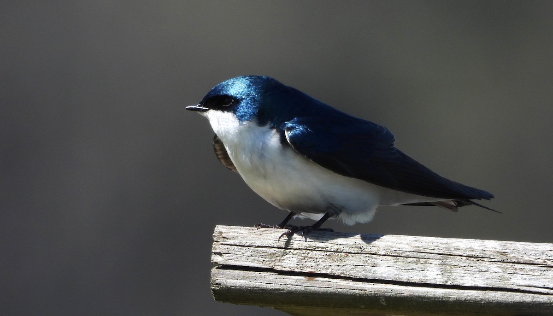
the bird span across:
5.4 centimetres.
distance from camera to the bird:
41.8 centimetres.
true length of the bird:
13.2 centimetres.
